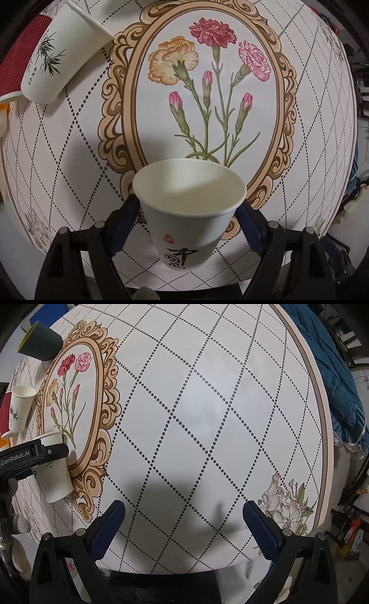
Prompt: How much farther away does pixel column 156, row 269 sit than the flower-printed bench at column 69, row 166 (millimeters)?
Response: 69 mm

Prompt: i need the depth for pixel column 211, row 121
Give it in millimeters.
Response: 164 mm

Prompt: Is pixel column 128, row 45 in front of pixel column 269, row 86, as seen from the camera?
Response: yes

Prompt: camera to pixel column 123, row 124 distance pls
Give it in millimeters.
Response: 152 mm

